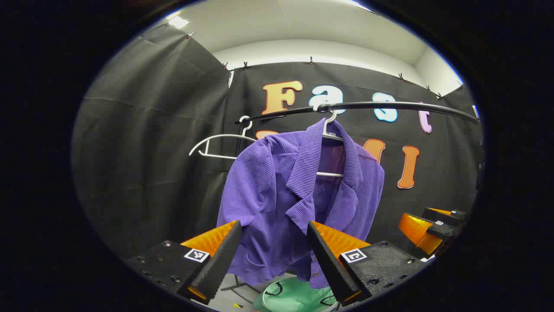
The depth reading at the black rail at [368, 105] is twenty-four centimetres.
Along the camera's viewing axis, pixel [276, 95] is eighty-six centimetres out.
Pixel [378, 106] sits twenty-two centimetres from the camera.
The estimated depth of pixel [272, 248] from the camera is thirty-one centimetres.
